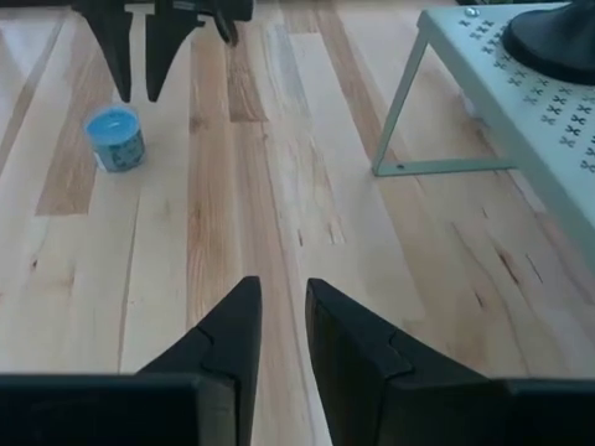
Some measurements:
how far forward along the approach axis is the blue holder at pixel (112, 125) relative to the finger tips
27.6 cm.
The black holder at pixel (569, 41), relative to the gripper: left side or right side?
Right.
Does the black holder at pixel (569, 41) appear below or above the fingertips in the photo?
Above.
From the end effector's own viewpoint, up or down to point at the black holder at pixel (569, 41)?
Up.
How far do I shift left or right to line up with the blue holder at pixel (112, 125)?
13.3 cm left.
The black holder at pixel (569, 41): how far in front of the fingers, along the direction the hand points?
14.0 cm.
